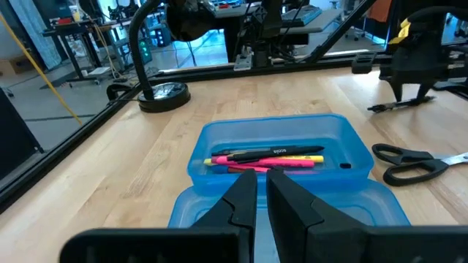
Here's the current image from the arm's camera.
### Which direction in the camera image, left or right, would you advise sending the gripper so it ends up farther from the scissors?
Left.

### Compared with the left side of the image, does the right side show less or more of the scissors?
More.

